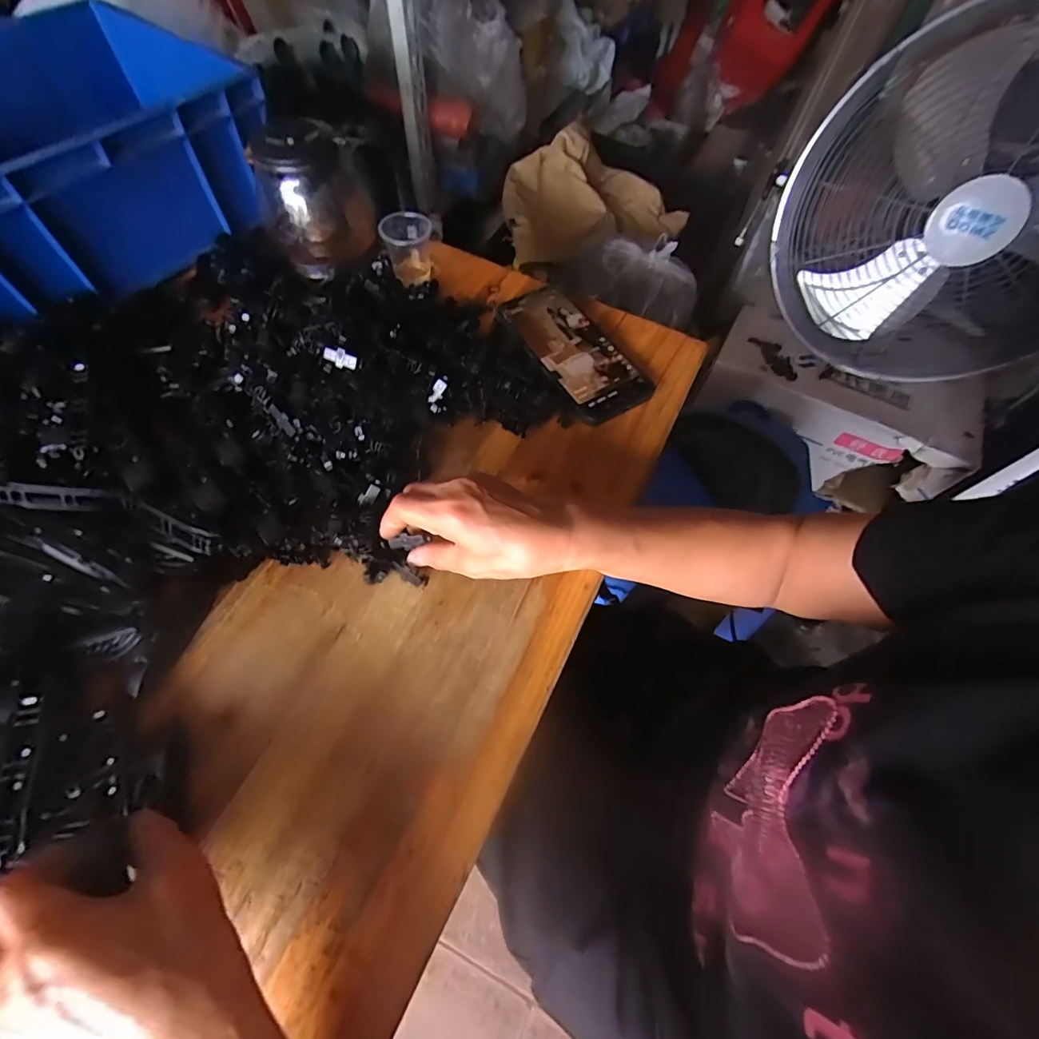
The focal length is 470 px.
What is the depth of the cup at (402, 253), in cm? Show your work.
Opposite edges: (405, 210), (405, 286)
Actual size across the line of sight ≈ 7.8 cm
Size in pixels = 286 - 210 = 76 px
Depth = focal length · actual size / size in pixels = 470 · 7.8 / 76 = 48.2 cm
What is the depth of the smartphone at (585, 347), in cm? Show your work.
Opposite edges: (514, 298), (625, 413)
Actual size across the line of sight ≈ 15.1 cm
Size in pixels = √((625 - 514)² + (413 - 298)²) = 160 px
Depth = focal length · actual size / size in pixels = 470 · 15.1 / 160 = 44.4 cm
